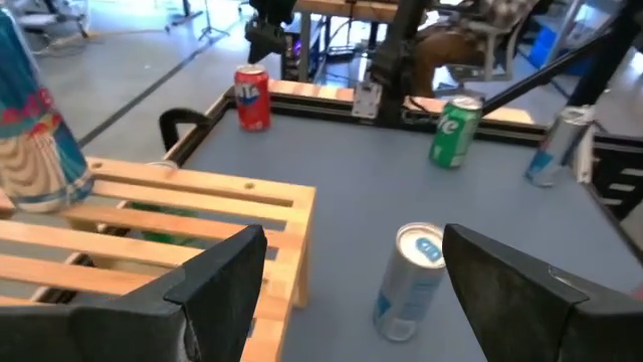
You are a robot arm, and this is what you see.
Input: How much lateral travel brings the tool tip in line with the silver can?
A. left: 63 millimetres
B. right: 63 millimetres
Output: B. right: 63 millimetres
Input: From the wrist camera's point of view, how high or low is the silver can relative to the gripper's aim?
A. down: 125 millimetres
B. up: 125 millimetres
Output: A. down: 125 millimetres
Input: how much further does the gripper need to advance to be level with the silver can
A. 146 millimetres
B. 98 millimetres
Output: A. 146 millimetres
